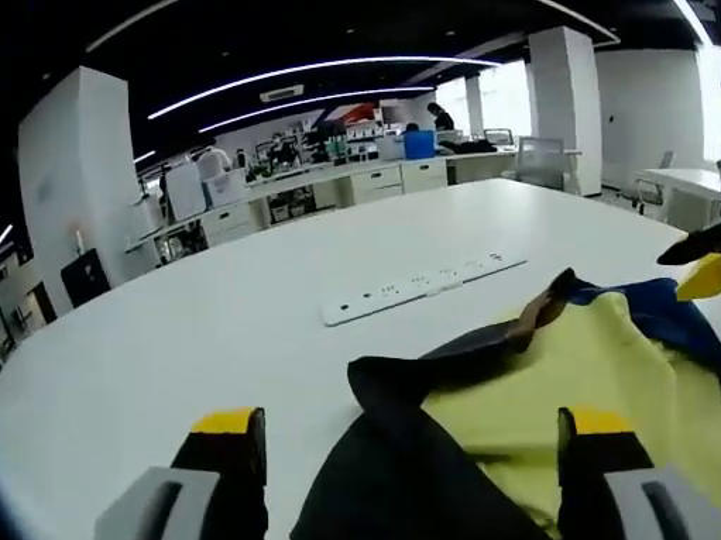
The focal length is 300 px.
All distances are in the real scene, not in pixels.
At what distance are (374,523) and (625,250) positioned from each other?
0.515 meters

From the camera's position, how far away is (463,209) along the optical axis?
677 mm

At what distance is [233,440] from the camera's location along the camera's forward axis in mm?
78

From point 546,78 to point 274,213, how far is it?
4.494 m

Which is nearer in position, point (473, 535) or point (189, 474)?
point (189, 474)

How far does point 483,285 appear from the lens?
0.350 meters

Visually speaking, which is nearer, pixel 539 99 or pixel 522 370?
pixel 522 370

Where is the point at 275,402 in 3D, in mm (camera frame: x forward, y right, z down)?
(244, -80, 117)

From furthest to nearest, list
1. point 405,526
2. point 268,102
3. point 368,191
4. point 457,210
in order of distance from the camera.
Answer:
point 268,102 > point 368,191 > point 457,210 > point 405,526

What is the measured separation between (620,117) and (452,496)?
5464mm

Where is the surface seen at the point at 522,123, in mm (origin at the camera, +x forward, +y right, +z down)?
(4333, 2783, -2722)

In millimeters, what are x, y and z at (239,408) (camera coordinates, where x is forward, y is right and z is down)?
(244, -119, 126)

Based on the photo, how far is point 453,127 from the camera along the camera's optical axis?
400.2 cm

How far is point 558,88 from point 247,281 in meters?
4.573

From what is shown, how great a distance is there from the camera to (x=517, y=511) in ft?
0.322

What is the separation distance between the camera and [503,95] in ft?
14.995

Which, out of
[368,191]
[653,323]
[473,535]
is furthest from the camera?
[368,191]

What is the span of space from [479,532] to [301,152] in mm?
5688

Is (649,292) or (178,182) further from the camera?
(178,182)

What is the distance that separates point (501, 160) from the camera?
2658 mm

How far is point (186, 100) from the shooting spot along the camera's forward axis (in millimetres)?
3471

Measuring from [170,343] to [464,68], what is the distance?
690.0cm

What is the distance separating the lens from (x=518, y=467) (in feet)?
0.433
